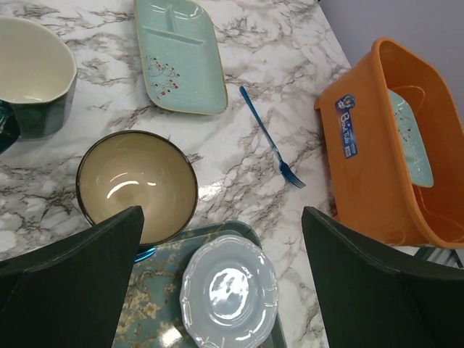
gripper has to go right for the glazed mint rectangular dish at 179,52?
No
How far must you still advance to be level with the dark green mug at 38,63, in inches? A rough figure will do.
Close to 6 in.
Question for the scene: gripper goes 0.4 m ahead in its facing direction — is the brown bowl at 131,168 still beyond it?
No
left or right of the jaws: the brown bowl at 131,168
The brown bowl at 131,168? left.
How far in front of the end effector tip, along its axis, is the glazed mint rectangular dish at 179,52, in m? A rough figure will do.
0.37 m more.
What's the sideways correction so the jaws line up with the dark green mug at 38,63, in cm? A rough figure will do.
17 cm to the left, more or less.
